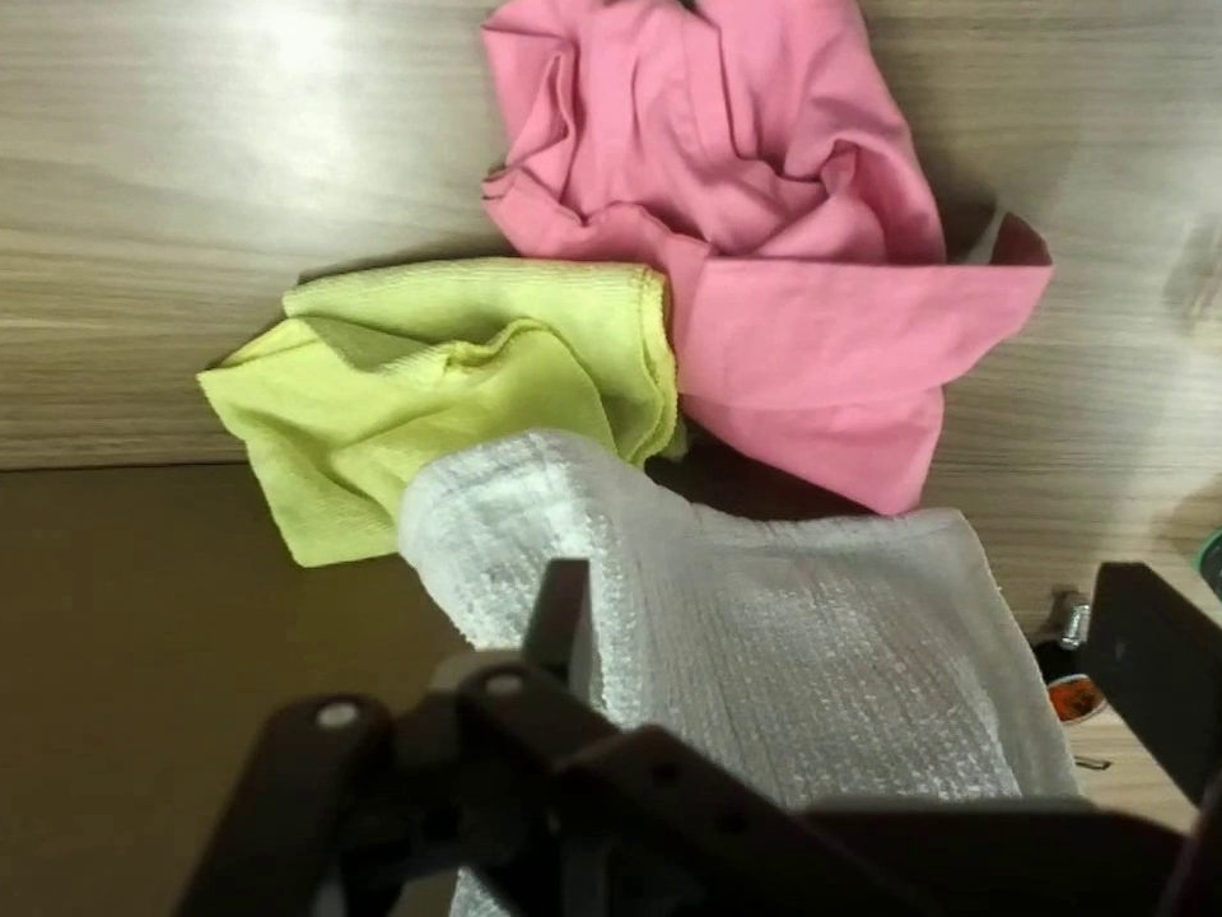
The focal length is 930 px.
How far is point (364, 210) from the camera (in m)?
0.372
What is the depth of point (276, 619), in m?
0.356
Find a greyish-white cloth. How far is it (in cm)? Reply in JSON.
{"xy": [812, 641], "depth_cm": 32.4}
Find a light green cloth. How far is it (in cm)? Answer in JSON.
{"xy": [444, 354], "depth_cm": 34.2}
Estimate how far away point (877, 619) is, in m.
0.329
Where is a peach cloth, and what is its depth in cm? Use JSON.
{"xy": [710, 161], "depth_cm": 34.3}
